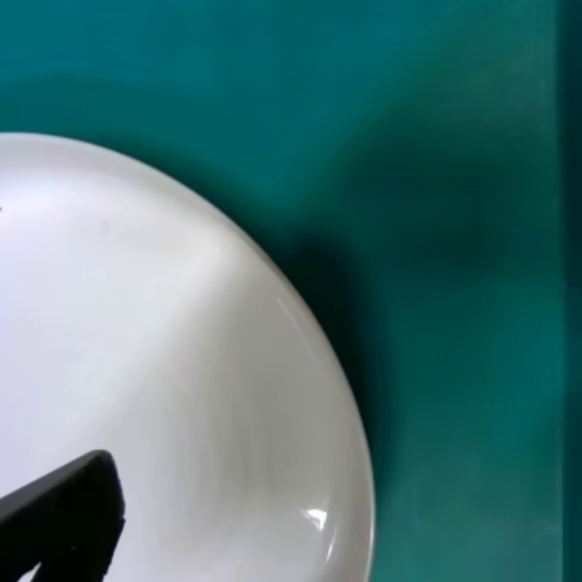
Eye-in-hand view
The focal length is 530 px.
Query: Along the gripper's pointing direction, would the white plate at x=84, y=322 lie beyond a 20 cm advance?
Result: Nope.
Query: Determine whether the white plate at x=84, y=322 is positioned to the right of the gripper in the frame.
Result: Nope.
